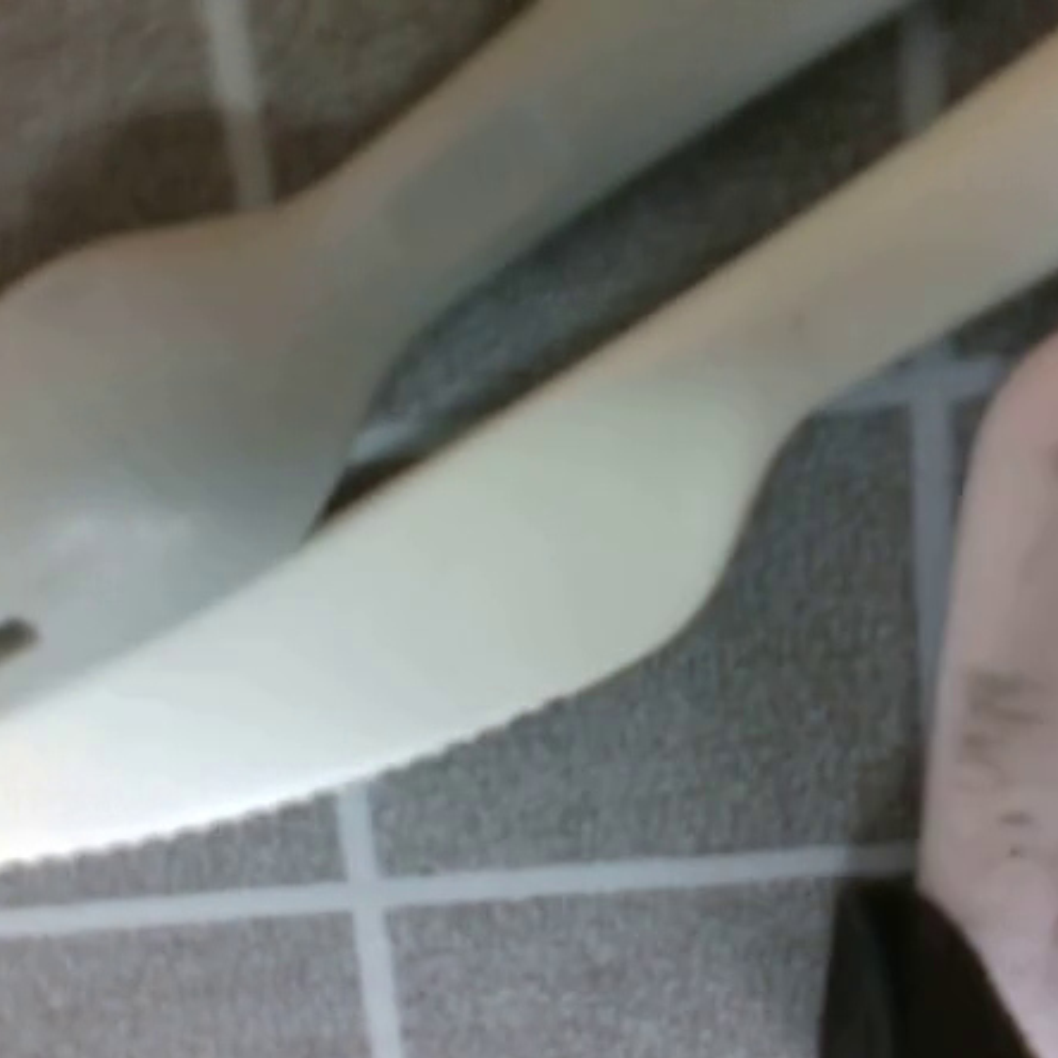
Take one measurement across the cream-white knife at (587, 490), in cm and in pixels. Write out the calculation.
Actual span ≈ 2.0 cm
Opposite edges: (531, 399), (674, 629)
Span in pixels = √((674 − 531)² + (629 − 399)²) = 271 px
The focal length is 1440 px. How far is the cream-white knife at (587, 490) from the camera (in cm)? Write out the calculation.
Depth = focal length × actual span ÷ span in pixels = 1440 × 2.0 ÷ 271 = 10.6 cm
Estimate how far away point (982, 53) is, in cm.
10.0
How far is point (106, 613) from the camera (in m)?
0.106
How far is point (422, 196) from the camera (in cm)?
9.6
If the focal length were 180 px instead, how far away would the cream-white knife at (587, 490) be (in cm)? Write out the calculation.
Depth = focal length × actual span ÷ span in pixels = 180 × 2.0 ÷ 271 = 1.3 cm
